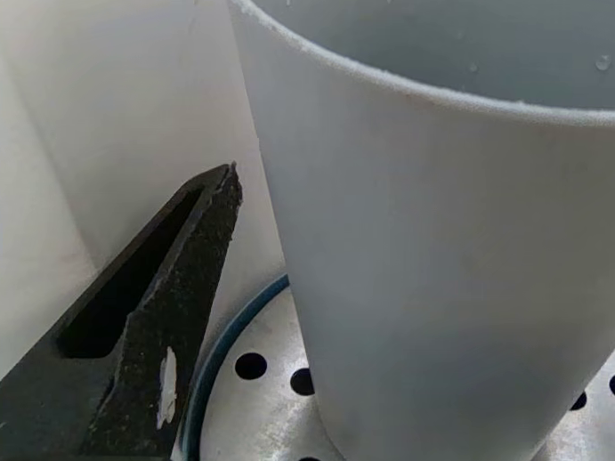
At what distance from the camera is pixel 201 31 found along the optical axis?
0.109 metres

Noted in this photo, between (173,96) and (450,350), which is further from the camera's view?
(173,96)

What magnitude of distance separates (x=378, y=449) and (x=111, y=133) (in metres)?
0.072

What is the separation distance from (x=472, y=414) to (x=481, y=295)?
0.108 feet

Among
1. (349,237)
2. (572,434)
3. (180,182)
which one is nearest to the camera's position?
(349,237)

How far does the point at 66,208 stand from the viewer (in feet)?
0.298

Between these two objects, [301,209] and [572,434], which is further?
[572,434]

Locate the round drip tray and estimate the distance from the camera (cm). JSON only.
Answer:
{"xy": [249, 424], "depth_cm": 14.6}

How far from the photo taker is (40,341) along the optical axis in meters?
0.090

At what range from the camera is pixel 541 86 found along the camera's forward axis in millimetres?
105

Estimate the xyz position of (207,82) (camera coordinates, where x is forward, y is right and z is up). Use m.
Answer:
(0.115, -0.019, 0.029)

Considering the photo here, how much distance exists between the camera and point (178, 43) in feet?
0.340

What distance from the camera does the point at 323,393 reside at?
114mm

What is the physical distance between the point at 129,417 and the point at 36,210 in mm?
31

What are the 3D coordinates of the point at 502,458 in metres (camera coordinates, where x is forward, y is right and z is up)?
(0.102, 0.035, -0.042)

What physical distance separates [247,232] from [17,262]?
7.4 cm

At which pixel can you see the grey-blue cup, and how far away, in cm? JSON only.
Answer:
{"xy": [508, 237], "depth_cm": 5.2}

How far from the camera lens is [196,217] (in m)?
0.108

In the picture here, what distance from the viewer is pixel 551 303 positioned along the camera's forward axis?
0.199ft
